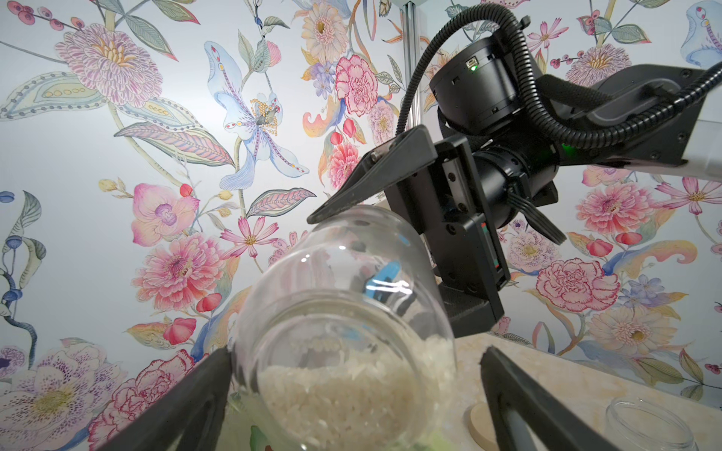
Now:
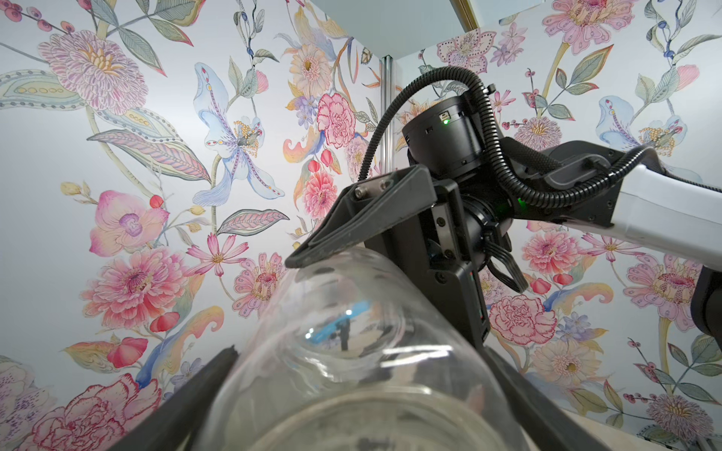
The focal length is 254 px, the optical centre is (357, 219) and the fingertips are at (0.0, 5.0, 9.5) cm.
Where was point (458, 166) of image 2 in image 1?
[488, 115]
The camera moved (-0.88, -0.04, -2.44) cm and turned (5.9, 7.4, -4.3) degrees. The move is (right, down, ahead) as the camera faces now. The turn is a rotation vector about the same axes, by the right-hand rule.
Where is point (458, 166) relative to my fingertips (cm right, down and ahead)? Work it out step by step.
In image 1: (488, 115)
Lens distortion: small, but non-square pixels can throw off triangulation
Estimated depth ≈ 19.3 cm
Right of the camera ≈ 7.7 cm
Down from the camera ≈ -3.8 cm
From the fingertips = (right, down, depth) - fingertips = (7.7, -3.8, 19.3) - (0.0, 5.0, 9.5) = (7.7, -8.8, 9.8) cm
Would the fingertips close on that exact spot? no
